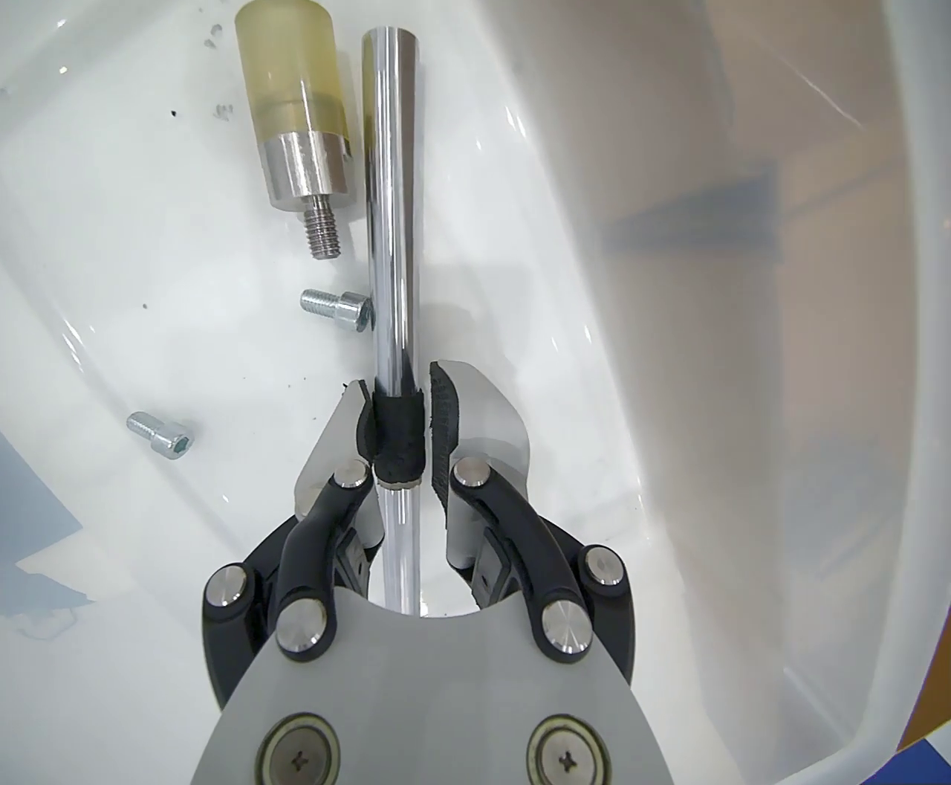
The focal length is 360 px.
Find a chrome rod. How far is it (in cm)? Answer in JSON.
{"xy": [391, 221], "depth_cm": 10.0}
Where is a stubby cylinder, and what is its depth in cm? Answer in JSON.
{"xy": [296, 111], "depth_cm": 8.8}
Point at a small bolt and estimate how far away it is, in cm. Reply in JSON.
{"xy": [338, 305], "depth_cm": 11.9}
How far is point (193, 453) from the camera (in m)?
0.139
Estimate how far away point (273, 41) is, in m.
0.082
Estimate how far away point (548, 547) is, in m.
0.071
